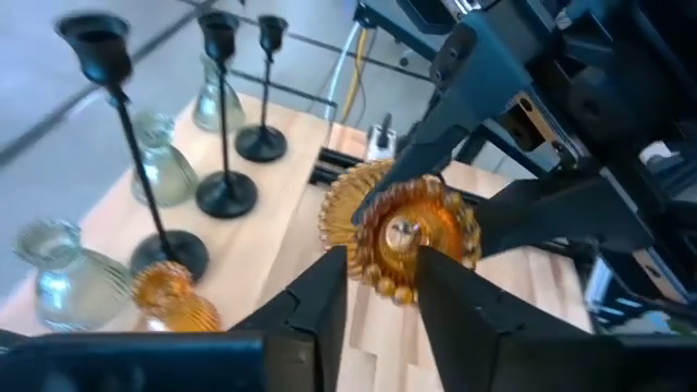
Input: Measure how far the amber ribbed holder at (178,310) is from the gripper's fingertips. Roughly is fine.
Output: 21 centimeters.
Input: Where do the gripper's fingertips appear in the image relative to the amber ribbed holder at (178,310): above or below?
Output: Above.
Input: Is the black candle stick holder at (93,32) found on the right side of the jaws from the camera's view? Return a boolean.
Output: False
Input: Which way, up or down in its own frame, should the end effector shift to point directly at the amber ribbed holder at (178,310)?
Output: Down.
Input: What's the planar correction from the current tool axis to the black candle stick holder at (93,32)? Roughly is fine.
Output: 14 centimeters to the left, 7 centimeters up.
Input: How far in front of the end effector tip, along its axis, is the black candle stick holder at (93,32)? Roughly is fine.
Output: 10 centimeters.
